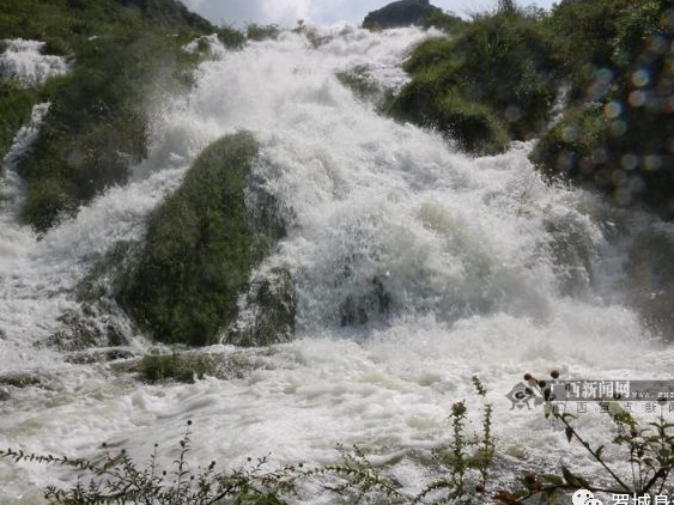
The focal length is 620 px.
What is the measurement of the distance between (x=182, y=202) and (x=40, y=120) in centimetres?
480

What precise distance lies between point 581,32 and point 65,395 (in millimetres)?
15128

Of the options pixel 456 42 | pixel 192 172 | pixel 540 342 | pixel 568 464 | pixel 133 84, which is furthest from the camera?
pixel 456 42

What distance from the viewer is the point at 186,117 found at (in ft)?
42.5

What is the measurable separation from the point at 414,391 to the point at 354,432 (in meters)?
1.24

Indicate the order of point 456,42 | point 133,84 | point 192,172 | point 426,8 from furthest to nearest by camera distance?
point 426,8, point 456,42, point 133,84, point 192,172

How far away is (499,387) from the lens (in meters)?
7.00

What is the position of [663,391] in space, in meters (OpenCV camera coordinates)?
(3.48, 1.49, 6.77)

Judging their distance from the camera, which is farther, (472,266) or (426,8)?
(426,8)

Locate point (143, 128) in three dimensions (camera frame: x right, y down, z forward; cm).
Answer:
(-392, -250, 1240)

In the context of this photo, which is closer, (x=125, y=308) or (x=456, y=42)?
(x=125, y=308)

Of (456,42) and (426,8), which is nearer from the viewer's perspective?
(456,42)

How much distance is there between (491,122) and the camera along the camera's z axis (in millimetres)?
14344

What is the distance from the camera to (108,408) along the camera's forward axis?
6.56 m

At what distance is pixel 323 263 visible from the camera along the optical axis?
9757 millimetres

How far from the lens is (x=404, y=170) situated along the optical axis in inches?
495

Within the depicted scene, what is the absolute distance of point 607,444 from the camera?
17.3 feet

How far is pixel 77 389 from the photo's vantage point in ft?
22.9

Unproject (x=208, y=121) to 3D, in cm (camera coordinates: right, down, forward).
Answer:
(-272, -278, 1307)

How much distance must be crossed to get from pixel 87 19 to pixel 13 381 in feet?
74.0

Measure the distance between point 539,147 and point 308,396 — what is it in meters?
8.64

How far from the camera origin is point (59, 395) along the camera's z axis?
22.3 feet

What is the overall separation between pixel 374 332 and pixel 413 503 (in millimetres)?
4735
